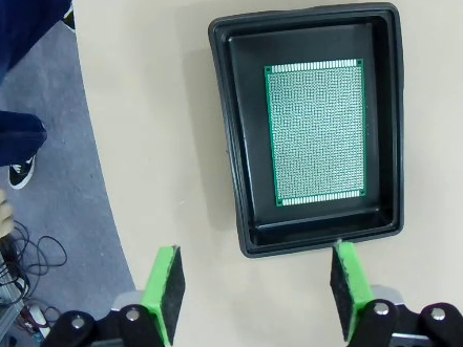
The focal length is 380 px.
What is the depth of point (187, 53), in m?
0.283
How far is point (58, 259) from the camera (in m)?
1.308
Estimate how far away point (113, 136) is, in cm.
30.0
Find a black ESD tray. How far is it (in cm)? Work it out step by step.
Location: (251, 41)
Edges: (227, 138), (402, 113)
Apparent size = √((402 - 227)² + (138 - 113)²) = 177 px
Real size ≈ 13.3 cm
Depth = focal length × real size / apparent size = 380 × 13.3 / 177 = 28.6 cm
